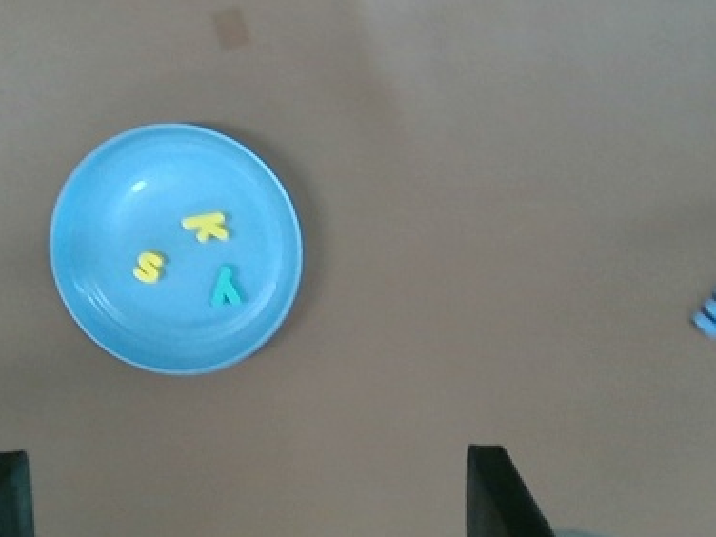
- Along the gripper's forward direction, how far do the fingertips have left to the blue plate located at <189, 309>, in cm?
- 43.0 cm
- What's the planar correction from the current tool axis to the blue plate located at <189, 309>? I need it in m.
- 0.080 m left / 0.078 m down
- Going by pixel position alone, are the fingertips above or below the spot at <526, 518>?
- above
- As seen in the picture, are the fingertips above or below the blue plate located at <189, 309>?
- below
